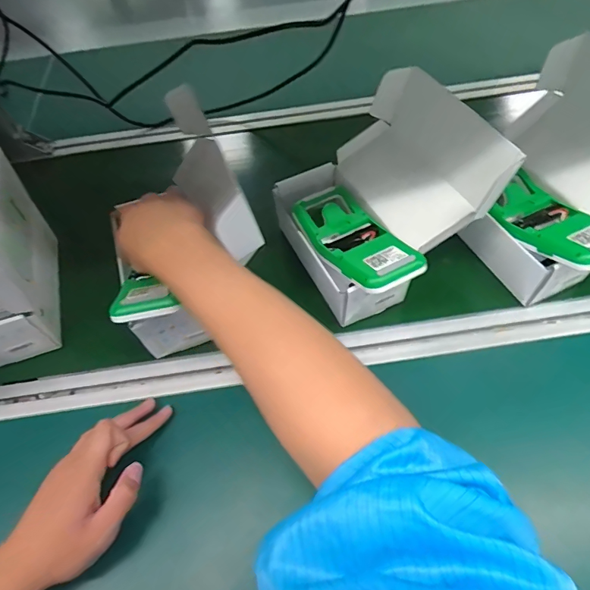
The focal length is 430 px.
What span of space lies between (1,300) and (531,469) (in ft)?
2.071

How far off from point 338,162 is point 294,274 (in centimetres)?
16.4

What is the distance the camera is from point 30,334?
0.468m

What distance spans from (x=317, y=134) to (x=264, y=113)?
113 millimetres

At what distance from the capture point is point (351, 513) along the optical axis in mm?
207

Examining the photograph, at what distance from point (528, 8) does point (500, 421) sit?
4.135 ft

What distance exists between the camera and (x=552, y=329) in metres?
0.493

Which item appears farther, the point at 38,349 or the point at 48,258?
the point at 48,258

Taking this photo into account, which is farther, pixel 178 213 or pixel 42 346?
pixel 42 346

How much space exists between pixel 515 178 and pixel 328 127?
0.378 meters

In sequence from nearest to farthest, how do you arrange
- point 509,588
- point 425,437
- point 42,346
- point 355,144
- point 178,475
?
1. point 509,588
2. point 425,437
3. point 178,475
4. point 42,346
5. point 355,144

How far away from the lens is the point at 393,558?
0.199 m

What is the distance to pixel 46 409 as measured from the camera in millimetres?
466

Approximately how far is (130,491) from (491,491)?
0.974 ft

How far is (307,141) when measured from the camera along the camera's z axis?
31.05 inches

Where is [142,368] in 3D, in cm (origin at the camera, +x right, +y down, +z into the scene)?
(-17.0, 8.2, 48.1)

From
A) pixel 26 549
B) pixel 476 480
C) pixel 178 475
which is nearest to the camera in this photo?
pixel 476 480

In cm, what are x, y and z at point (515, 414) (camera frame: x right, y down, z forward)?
(26.4, 14.3, 51.5)

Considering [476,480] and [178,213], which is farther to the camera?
[178,213]

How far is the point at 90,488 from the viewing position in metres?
0.368

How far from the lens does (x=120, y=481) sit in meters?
0.373

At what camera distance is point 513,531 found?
21.0 cm

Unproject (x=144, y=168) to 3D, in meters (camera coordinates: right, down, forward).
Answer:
(-0.266, -0.223, 0.760)
